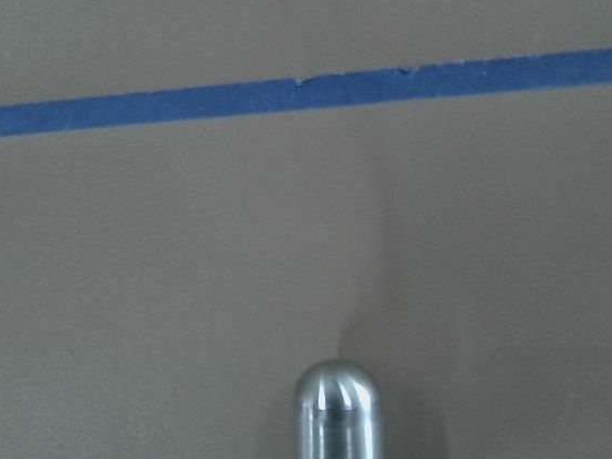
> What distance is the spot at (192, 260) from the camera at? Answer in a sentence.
The z-distance from the camera to the spot at (192, 260) is 16.3 cm.
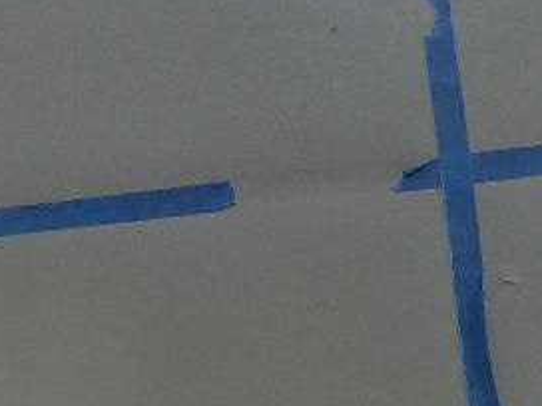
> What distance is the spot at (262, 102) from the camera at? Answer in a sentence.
The z-distance from the camera to the spot at (262, 102) is 31.0 cm.
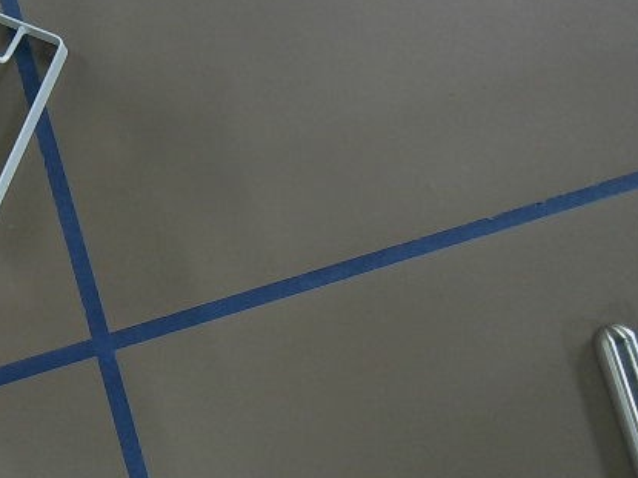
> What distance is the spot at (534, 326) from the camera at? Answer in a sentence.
The z-distance from the camera to the spot at (534, 326) is 42.3 cm.
